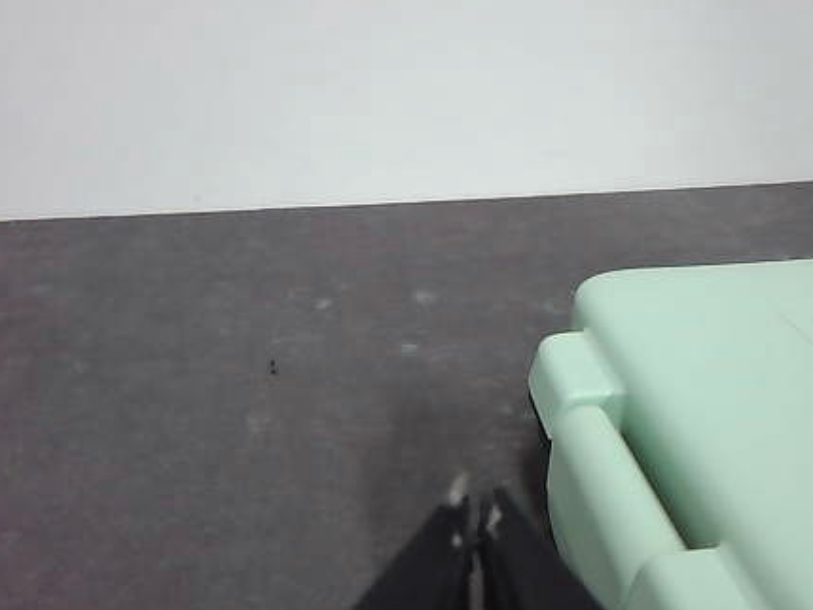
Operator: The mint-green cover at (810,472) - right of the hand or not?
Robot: Yes.
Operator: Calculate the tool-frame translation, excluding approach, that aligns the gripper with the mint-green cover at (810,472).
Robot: 9.1 centimeters right, then 5.1 centimeters down.
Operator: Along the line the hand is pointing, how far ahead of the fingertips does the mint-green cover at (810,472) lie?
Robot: 9.0 centimeters.
